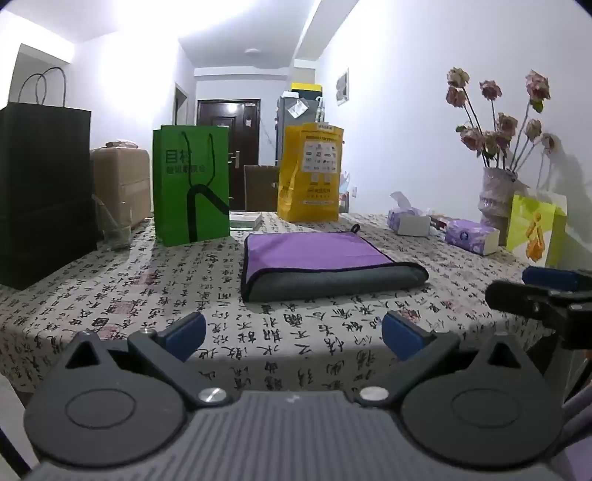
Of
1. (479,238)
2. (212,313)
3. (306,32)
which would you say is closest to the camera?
(212,313)

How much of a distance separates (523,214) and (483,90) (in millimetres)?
359

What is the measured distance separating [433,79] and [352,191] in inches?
54.10

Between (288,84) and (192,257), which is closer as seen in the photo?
(192,257)

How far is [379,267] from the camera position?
426 mm

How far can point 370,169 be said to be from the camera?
6.472ft

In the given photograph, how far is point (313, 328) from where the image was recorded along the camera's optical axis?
31.3 centimetres

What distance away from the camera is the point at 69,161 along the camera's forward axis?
40.8 centimetres

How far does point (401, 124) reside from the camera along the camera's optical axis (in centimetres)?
146.9

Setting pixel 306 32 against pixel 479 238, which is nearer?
pixel 479 238

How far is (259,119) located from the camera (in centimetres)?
468.0

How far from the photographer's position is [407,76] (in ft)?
4.272

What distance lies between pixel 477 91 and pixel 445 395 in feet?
4.055

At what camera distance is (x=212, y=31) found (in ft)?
8.903

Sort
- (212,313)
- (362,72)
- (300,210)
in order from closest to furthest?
1. (212,313)
2. (300,210)
3. (362,72)

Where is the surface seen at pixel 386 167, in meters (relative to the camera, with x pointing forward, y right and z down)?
(1.723, 0.614, -0.529)

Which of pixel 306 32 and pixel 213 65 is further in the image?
pixel 213 65

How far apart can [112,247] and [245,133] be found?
184.01 inches

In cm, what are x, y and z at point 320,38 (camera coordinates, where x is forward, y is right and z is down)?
(275.1, 32.5, -262.2)

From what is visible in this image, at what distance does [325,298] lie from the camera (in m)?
0.388

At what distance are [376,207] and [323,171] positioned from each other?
1192 millimetres

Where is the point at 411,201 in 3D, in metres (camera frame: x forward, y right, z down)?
(1.436, 0.657, -0.255)

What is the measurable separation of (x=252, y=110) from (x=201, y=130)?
4669 mm
